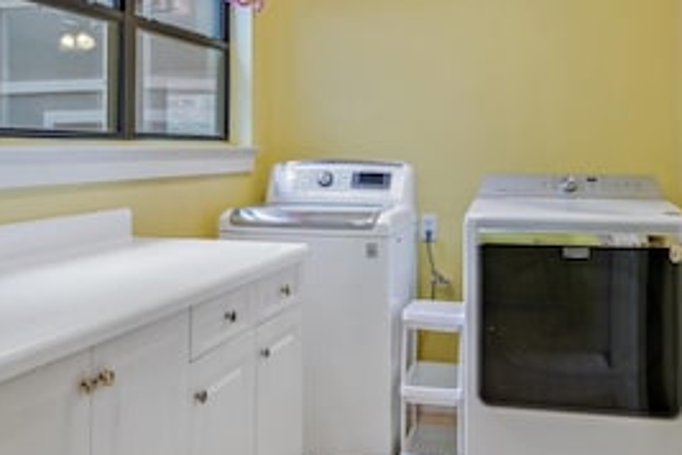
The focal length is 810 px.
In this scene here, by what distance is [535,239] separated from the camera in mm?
2737

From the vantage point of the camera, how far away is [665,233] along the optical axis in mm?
2638

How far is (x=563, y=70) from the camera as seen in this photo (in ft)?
11.7

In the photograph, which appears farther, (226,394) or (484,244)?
(484,244)

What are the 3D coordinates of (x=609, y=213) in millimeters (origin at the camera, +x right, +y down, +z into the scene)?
(923, -61, 2855)

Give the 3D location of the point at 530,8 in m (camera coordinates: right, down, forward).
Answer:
(0.84, -0.99, 3.57)

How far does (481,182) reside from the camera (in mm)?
3651

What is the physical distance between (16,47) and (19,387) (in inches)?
53.1

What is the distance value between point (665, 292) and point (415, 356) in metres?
1.24

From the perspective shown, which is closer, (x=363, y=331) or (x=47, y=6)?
(x=47, y=6)

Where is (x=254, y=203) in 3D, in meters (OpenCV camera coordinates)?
(-0.40, -0.12, 3.70)

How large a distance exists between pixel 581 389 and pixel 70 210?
1741 millimetres

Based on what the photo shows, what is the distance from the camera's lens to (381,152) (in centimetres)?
378

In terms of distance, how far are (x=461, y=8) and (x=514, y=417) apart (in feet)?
5.96

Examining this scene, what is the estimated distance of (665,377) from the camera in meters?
2.72

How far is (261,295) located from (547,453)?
1.26 metres

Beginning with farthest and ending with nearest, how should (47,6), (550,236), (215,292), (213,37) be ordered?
(213,37) > (550,236) > (47,6) > (215,292)

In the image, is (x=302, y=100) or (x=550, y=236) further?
(x=302, y=100)

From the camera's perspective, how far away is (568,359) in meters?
2.78

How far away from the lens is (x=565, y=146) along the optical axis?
11.8ft

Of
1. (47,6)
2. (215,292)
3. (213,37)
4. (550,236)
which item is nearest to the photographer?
(215,292)

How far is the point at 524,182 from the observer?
3485mm

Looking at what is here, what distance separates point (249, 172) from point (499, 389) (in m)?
1.44
